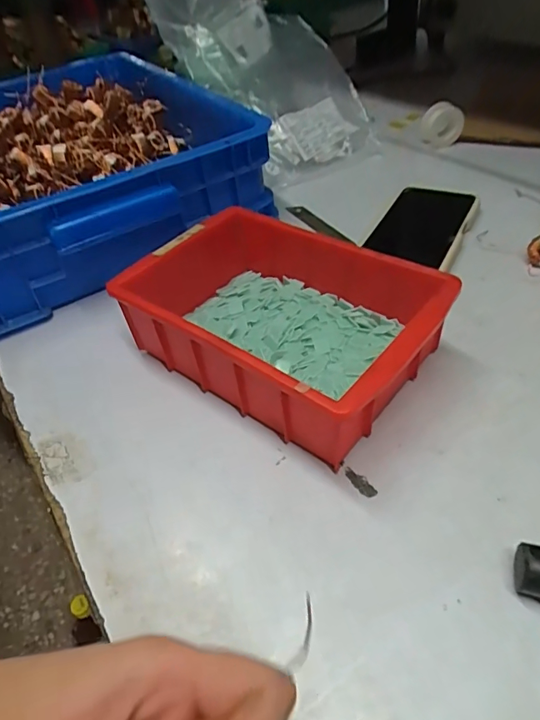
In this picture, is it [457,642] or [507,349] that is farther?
[507,349]

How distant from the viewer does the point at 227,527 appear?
10.23 inches

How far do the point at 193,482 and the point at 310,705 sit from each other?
0.416 feet

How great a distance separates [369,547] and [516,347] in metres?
0.179

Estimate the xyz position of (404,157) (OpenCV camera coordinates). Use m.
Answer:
(0.158, -0.239, 0.563)

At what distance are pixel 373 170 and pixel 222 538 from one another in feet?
1.495

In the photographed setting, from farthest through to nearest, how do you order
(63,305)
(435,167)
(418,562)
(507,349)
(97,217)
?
(435,167)
(63,305)
(97,217)
(507,349)
(418,562)

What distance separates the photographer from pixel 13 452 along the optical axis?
1.206 meters

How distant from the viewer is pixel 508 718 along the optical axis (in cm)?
19.0

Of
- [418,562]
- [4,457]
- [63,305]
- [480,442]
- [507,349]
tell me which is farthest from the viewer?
[4,457]

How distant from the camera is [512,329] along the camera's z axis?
342 millimetres

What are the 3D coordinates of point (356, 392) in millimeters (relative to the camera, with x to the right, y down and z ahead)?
(43, 16, 238)

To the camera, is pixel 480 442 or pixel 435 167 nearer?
pixel 480 442

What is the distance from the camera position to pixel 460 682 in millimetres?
201

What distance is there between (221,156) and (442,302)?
0.778ft

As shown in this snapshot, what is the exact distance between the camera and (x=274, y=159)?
535 millimetres

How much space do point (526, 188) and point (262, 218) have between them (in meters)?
0.294

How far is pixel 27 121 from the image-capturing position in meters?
0.557

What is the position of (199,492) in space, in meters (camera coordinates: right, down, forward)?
(-0.041, 0.077, 0.279)

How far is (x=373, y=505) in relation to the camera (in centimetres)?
26.3

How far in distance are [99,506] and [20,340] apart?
0.190 metres

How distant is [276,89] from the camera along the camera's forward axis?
0.554 m

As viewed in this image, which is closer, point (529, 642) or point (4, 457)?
point (529, 642)
